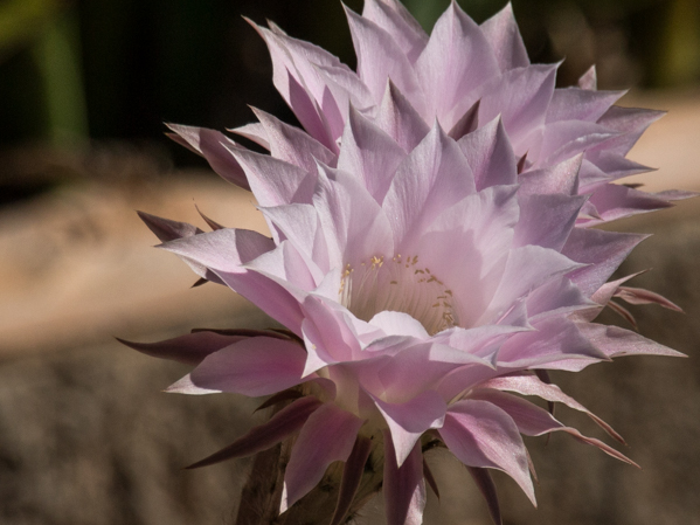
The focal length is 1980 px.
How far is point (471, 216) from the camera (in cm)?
35.7
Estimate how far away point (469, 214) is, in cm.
35.7
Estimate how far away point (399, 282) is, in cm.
37.2
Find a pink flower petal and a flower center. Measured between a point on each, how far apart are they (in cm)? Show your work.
Pink flower petal: pixel (402, 511), depth ≈ 34.5 cm
Flower center: pixel (397, 290), depth ≈ 37.4 cm
Gap across the image ≈ 3.9 cm
Depth gap = 37.4 - 34.5 = 2.9 cm
Total distance = sqrt(gap across the image^2 + depth gap^2) = sqrt(3.9^2 + 2.9^2) = 4.9 cm
